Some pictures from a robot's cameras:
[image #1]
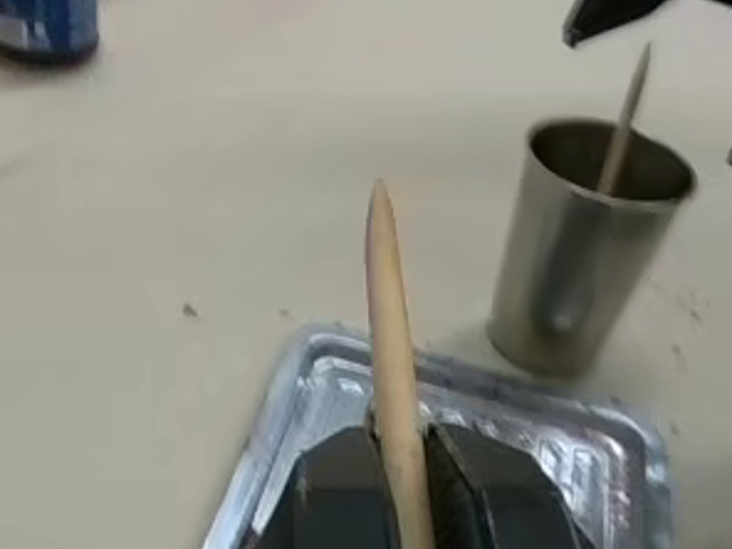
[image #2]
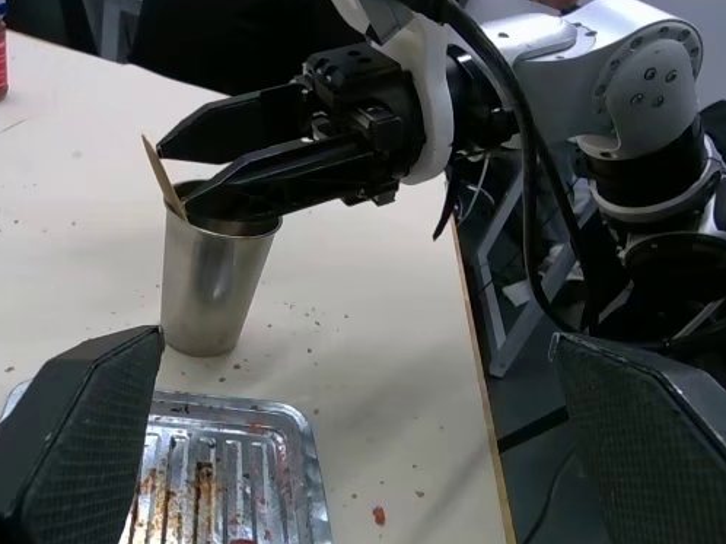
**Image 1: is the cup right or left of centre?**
right

